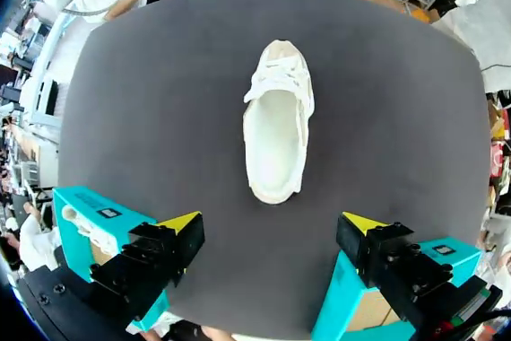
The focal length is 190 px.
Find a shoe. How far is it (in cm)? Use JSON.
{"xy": [276, 132], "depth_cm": 26.3}
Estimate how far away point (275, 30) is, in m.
0.38
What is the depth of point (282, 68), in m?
0.27
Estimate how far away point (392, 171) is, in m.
0.34
